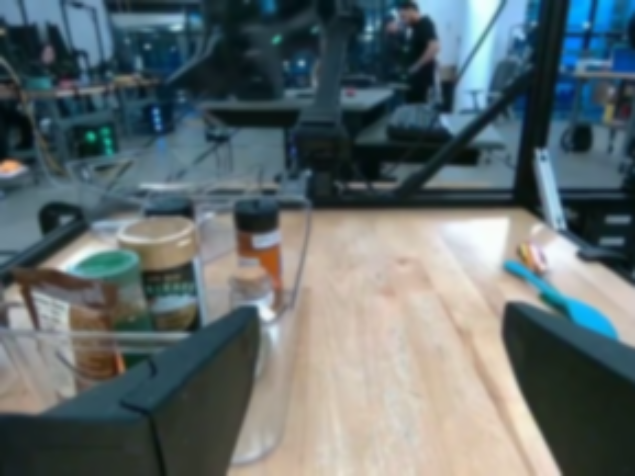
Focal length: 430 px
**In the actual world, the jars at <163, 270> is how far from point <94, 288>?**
7.8 centimeters

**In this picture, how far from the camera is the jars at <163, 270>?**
33.1 centimeters

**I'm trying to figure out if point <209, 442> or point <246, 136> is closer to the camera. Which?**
point <209, 442>

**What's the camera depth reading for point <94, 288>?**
25.4 centimeters

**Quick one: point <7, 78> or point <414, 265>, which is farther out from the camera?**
point <7, 78>

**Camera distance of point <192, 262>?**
35.6 centimeters

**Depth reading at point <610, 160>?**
416.4 centimeters

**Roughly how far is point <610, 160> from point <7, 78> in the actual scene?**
560.6 centimeters

